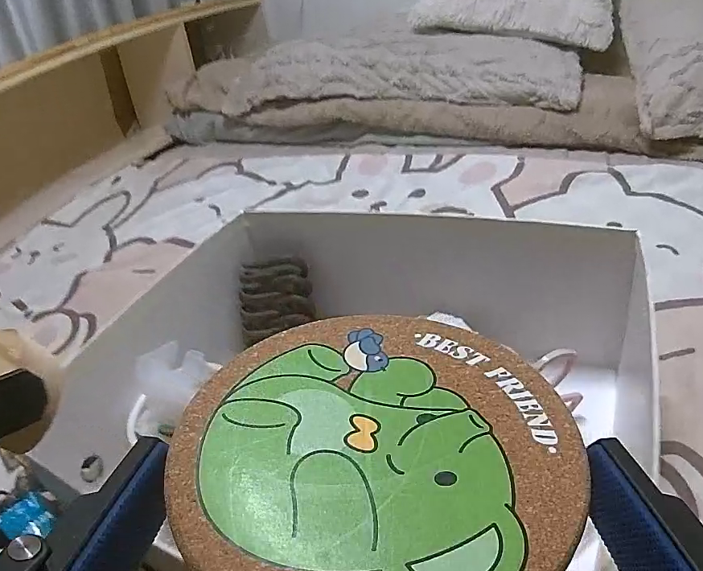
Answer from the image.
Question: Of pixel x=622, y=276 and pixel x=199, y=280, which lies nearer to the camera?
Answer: pixel x=622, y=276

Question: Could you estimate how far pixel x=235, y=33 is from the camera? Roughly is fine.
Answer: 133 centimetres

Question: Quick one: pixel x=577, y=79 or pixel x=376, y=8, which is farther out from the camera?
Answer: pixel x=376, y=8

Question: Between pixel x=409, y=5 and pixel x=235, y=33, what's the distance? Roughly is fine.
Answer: 54 centimetres

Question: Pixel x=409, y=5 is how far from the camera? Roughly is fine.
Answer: 111 centimetres

